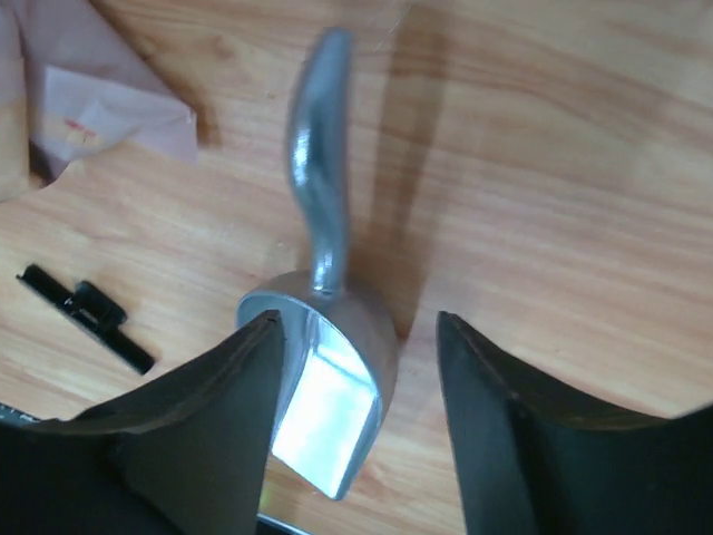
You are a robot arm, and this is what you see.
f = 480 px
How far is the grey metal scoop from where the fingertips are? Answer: 1.7 in.
